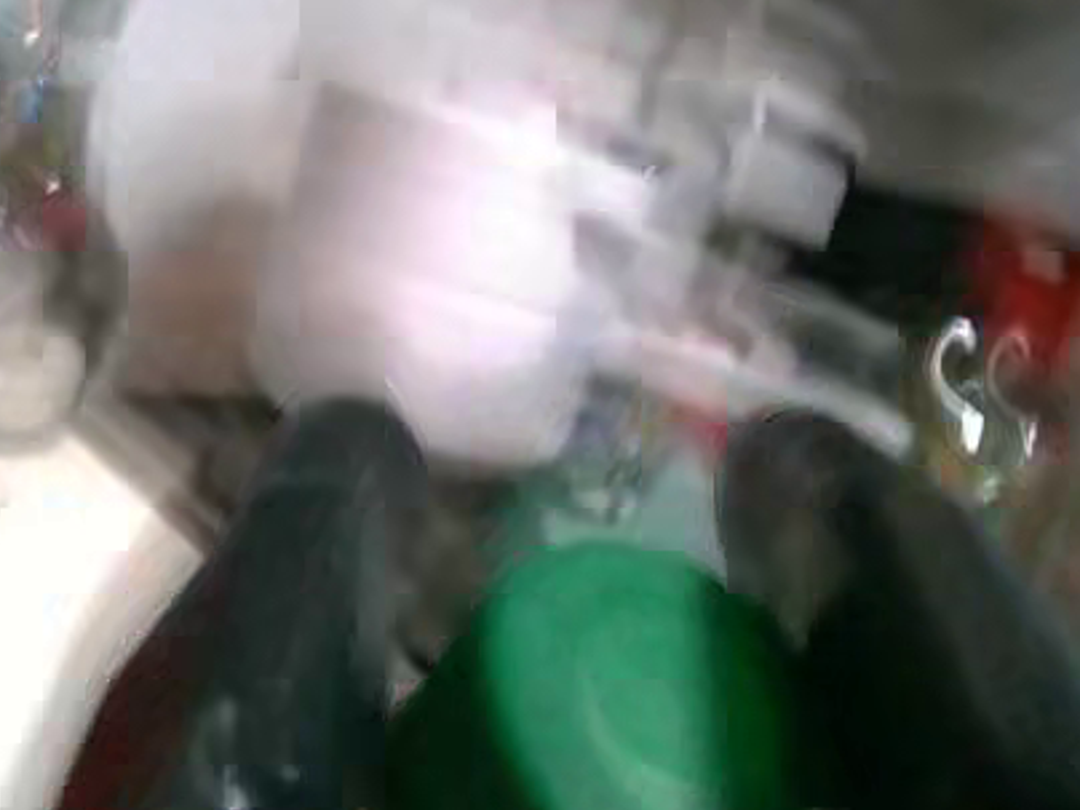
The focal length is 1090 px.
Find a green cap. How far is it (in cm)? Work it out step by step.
Pixel: (589, 723)
Opposite edges: (391, 739), (805, 739)
Apparent span = 805 - 391 = 414 px
True span ≈ 2.9 cm
Distance = focal length × true span / apparent span = 1090 × 2.9 / 414 = 7.6 cm
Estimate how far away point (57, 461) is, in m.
0.518
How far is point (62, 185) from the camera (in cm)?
48.9
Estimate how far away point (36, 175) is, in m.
0.485
